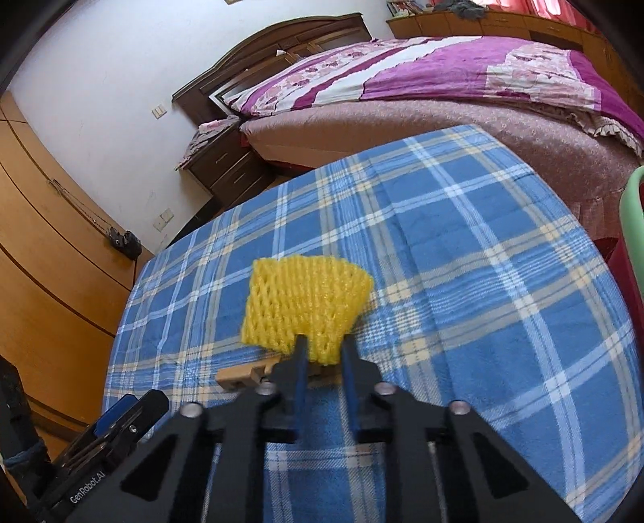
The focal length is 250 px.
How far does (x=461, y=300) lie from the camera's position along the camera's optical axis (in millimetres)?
119

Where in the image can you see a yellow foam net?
(306, 306)

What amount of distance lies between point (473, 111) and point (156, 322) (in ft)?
2.35

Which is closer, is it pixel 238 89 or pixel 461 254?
pixel 461 254

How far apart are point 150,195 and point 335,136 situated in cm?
146.4

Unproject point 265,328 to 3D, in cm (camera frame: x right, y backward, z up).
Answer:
(-3.3, -13.8, -2.8)

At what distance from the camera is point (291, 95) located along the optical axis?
3.464ft

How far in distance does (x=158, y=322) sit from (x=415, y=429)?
0.29 m

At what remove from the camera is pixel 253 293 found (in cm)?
15.1

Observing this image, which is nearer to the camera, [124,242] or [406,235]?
[406,235]

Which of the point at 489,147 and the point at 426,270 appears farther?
the point at 489,147

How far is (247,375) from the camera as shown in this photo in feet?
0.46

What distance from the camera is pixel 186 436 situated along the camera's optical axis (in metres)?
0.05

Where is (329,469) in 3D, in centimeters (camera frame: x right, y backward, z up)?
(0.3, -9.9, -9.7)

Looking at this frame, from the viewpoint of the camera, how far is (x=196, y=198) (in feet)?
5.42

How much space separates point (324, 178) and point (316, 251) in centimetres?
10.4

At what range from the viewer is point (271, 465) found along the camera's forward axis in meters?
0.11

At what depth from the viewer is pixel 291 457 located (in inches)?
4.32
